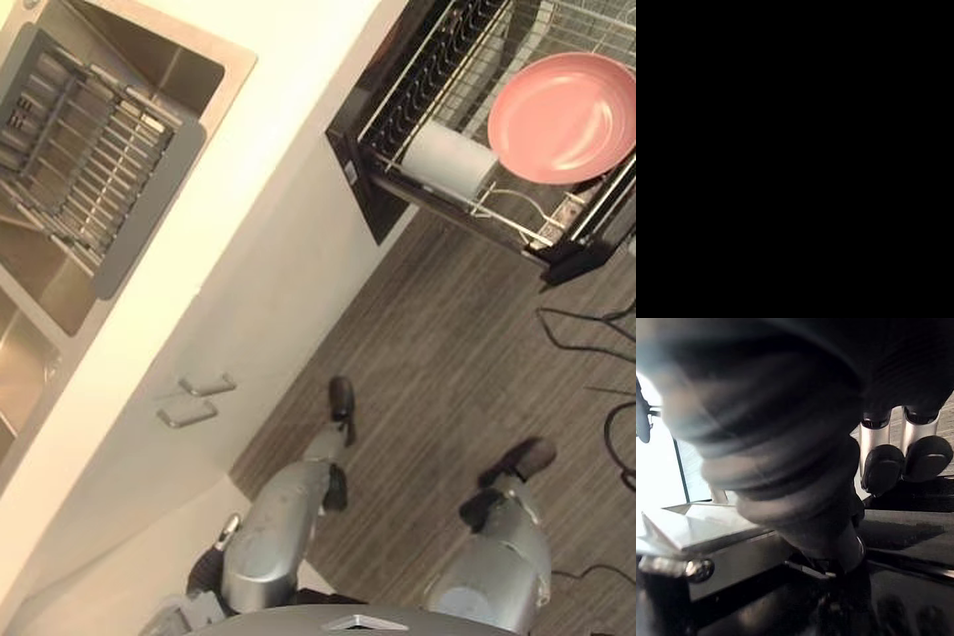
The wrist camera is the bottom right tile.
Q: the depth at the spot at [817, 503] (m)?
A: 0.068
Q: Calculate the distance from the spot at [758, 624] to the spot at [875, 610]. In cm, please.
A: 4.8
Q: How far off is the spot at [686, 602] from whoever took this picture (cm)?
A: 8.9
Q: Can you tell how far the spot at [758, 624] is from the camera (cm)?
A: 8.2
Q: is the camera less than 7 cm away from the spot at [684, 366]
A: Yes
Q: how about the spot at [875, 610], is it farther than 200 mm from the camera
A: No
